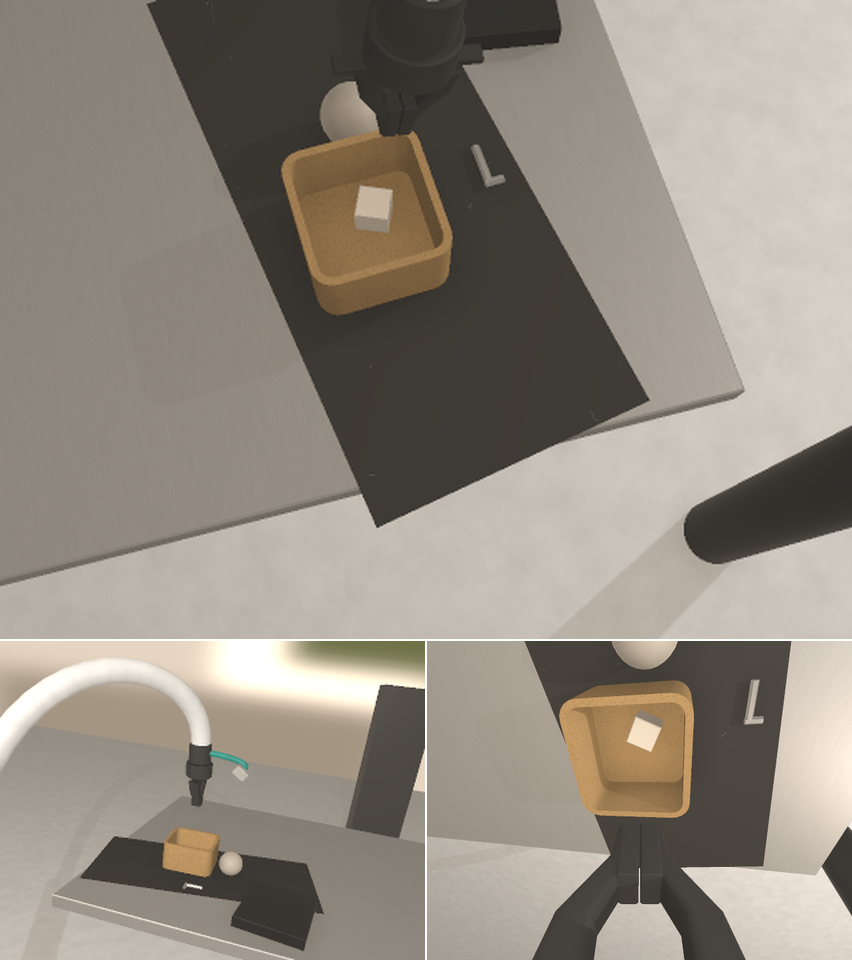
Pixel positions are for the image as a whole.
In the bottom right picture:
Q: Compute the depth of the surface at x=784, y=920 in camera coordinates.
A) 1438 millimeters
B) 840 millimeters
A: A) 1438 millimeters
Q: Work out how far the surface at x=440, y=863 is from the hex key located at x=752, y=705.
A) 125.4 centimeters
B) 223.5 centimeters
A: B) 223.5 centimeters
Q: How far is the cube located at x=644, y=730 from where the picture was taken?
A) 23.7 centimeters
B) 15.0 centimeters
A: A) 23.7 centimeters
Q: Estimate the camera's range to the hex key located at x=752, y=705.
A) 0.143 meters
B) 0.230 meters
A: B) 0.230 meters
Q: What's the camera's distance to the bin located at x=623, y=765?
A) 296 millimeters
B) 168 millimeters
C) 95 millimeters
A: A) 296 millimeters
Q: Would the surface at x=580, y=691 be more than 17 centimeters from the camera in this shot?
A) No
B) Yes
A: B) Yes
